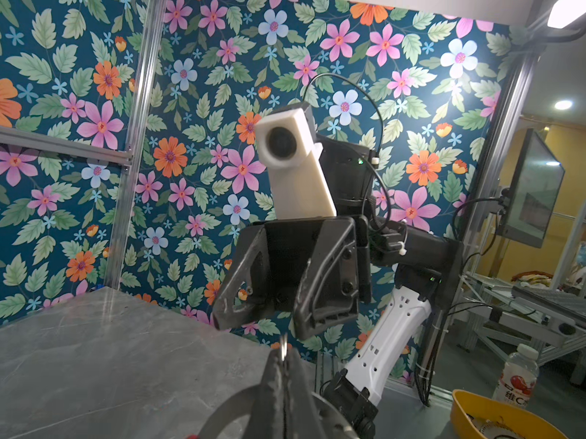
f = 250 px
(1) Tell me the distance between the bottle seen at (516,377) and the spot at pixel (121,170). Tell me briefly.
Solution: They're about 126 centimetres apart.
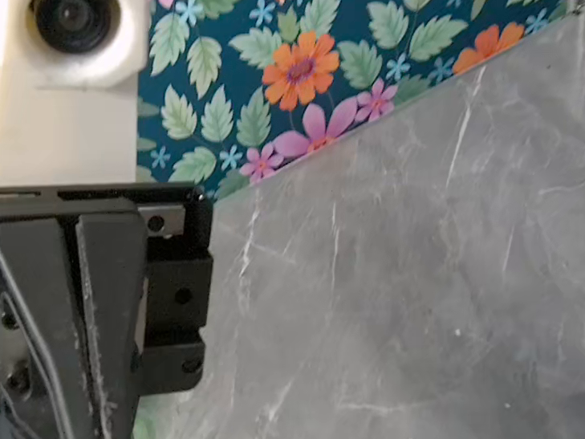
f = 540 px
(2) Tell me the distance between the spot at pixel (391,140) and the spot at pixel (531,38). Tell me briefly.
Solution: They're about 22 centimetres apart.
